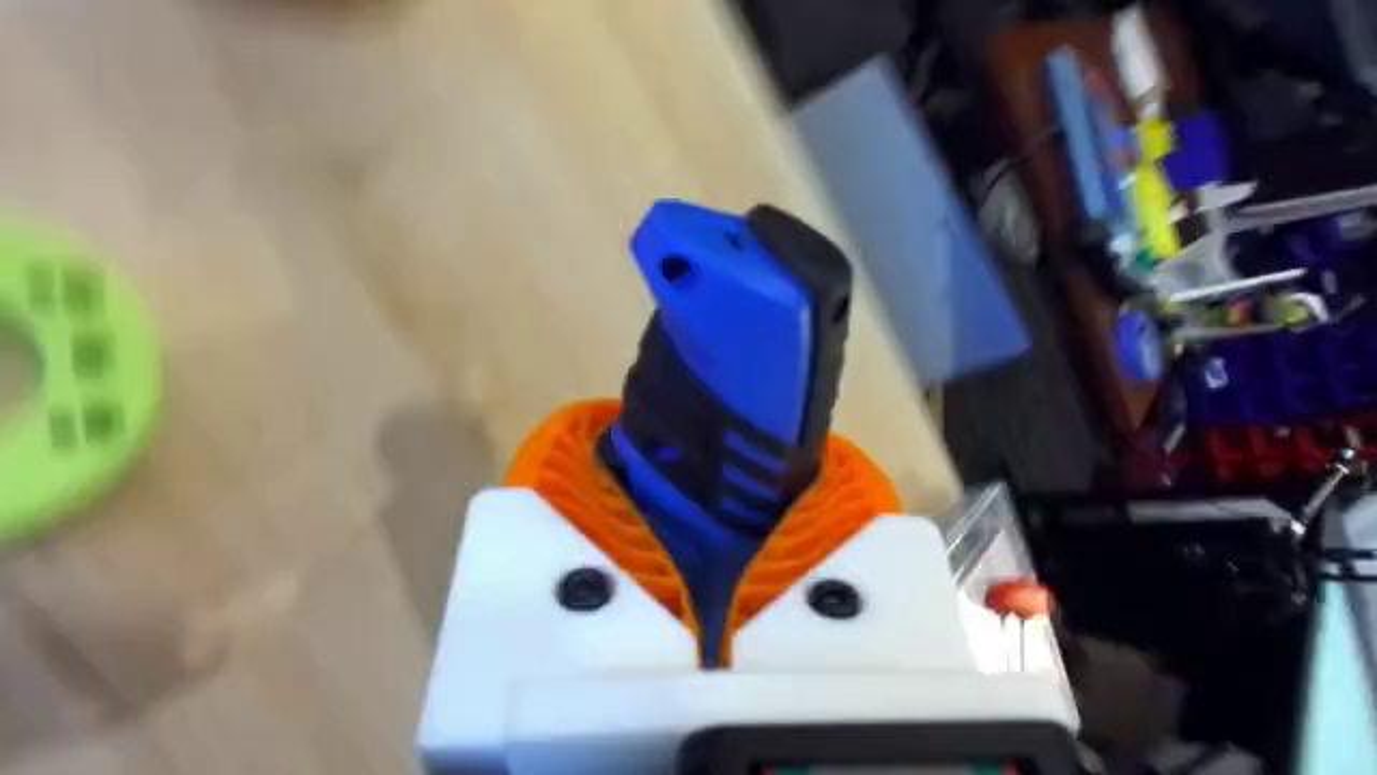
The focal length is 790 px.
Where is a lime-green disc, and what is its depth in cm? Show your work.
Location: (74, 438)
Opposite edges: (80, 246), (80, 504)
Size in pixels = 504 - 246 = 258 px
True size: about 7.0 cm
Depth = focal length * true size / size in pixels = 790 * 7.0 / 258 = 21.4 cm
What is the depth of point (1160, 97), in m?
1.84
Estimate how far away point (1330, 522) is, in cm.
183.0
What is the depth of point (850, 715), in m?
0.13
